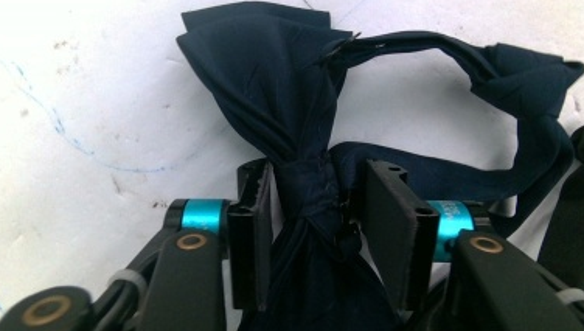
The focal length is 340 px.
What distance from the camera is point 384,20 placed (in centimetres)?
11.5

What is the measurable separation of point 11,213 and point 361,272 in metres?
0.113

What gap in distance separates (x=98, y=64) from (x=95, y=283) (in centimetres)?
7.3

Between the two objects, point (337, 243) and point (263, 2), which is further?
point (263, 2)

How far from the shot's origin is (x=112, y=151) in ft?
0.362

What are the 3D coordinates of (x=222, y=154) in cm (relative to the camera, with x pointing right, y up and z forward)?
(-2.3, 0.4, 11.0)

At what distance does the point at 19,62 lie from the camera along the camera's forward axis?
0.113 meters

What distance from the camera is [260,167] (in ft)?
0.264

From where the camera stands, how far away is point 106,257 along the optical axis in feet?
0.351

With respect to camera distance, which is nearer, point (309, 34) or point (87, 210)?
point (309, 34)

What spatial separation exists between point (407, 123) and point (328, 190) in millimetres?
45

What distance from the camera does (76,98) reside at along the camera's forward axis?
0.112 m

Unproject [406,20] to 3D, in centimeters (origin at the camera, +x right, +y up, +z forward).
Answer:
(3.9, 4.9, 11.5)

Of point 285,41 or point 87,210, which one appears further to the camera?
point 87,210

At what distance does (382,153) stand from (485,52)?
0.039 metres

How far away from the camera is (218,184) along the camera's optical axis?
109mm

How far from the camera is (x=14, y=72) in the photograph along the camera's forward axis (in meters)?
0.113

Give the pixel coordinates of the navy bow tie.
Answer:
(298,125)
